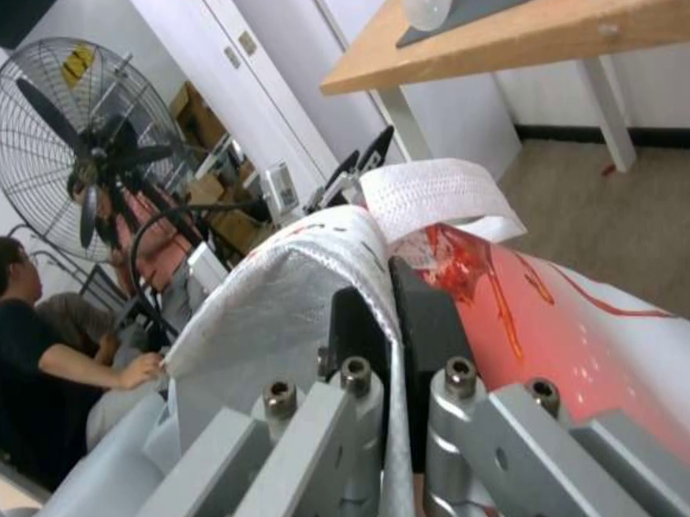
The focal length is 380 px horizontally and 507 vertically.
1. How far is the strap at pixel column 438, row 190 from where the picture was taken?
About 187 millimetres
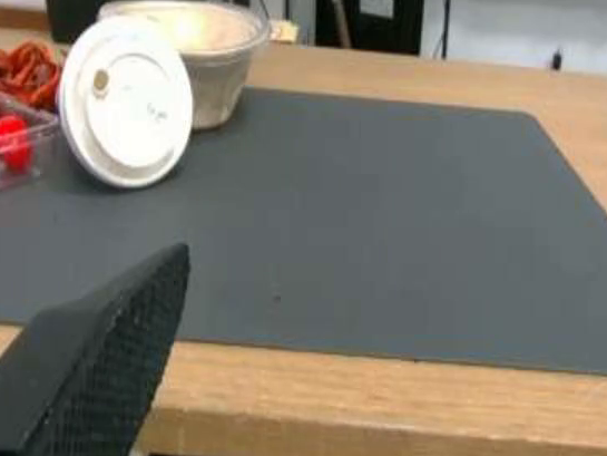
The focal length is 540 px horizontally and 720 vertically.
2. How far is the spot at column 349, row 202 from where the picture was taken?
About 388 millimetres
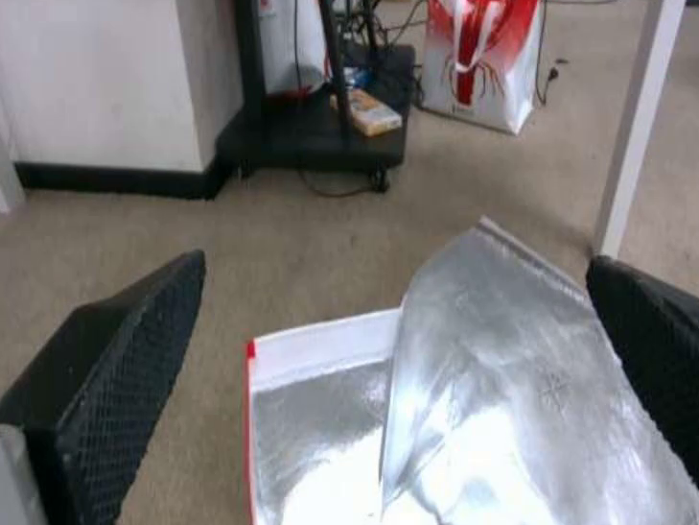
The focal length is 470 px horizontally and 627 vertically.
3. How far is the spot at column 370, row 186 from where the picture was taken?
About 1044 millimetres
